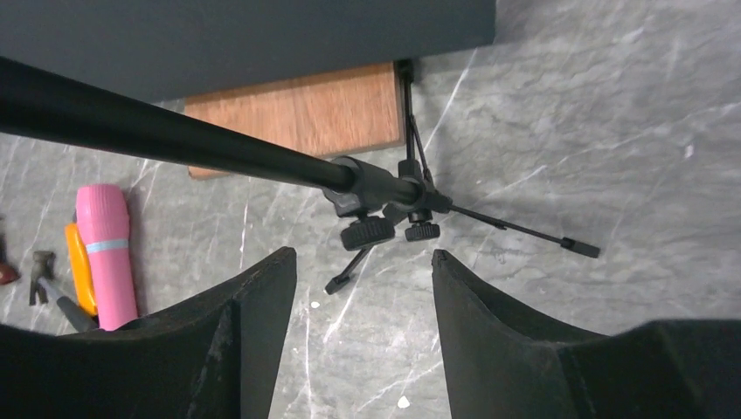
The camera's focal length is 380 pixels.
How far from the tips of my gripper is the black tripod stand at pixel (60,111)?
=> roughly 10.8 centimetres
Hey, is the wooden block within 38 centimetres of your fingertips right now?
=> yep
how far is the small tripod stand at pixel (423,230) off the gripper centerline, left or right?
=> right by 3.4 centimetres
Along the gripper's pointing direction, how far is the fingertip plane from the small tripod stand at pixel (423,230)?
=> roughly 5.8 centimetres
